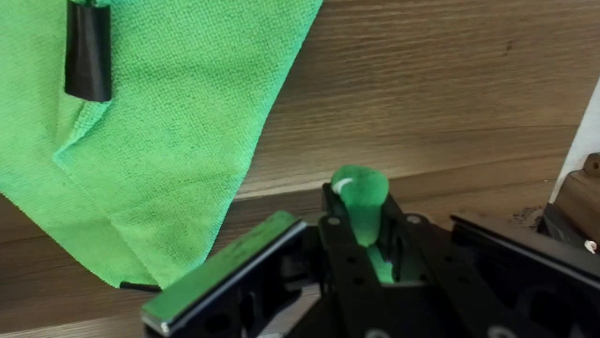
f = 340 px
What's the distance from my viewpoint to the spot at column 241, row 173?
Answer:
8.7 inches
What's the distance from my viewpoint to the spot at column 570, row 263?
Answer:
4.0 inches
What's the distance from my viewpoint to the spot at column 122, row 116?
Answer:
7.7 inches
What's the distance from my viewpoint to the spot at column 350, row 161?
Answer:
9.3 inches
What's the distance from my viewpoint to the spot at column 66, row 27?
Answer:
6.7 inches
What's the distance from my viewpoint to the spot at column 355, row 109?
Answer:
8.5 inches
